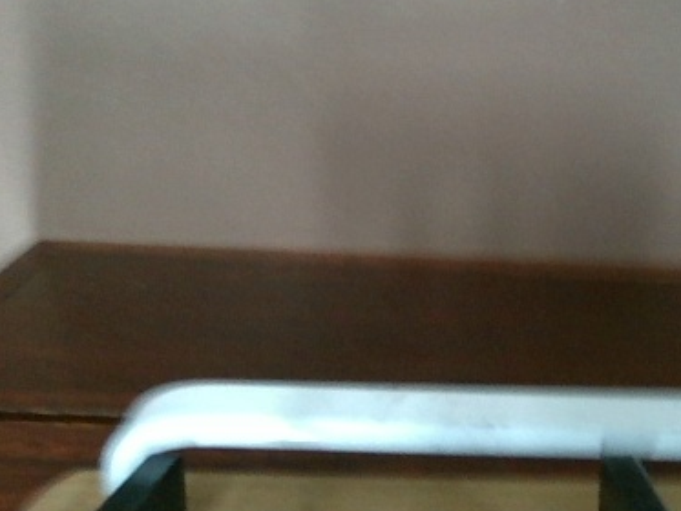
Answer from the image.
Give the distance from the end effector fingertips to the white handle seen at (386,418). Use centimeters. 3.2
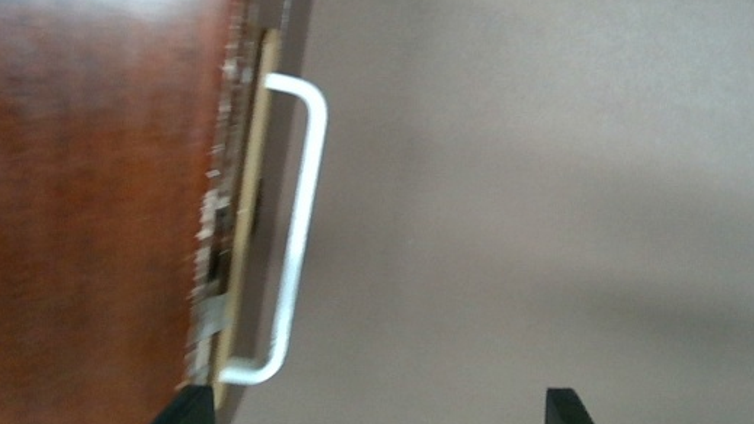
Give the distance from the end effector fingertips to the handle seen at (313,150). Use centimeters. 15.7
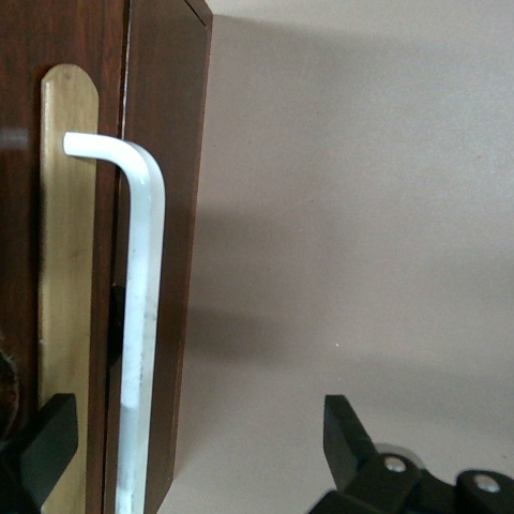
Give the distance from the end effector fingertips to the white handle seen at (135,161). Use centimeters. 10.2
